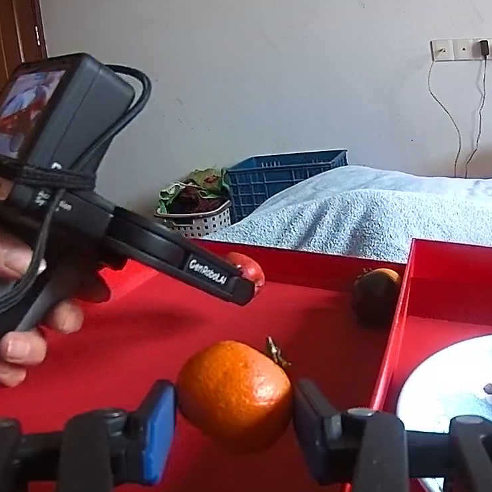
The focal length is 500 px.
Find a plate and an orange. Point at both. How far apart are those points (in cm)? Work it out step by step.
Plate: pixel (488, 376), depth: about 26.5 cm
Orange: pixel (232, 390), depth: about 12.8 cm
Gap across the image: about 15.7 cm
Depth gap = 26.5 - 12.8 = 13.7 cm
Straight-line distance = sqrt(gap across the image^2 + depth gap^2) = sqrt(15.7^2 + 13.7^2) = 20.8 cm
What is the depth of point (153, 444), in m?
0.10
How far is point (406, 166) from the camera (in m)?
1.94
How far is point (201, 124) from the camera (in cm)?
223.3
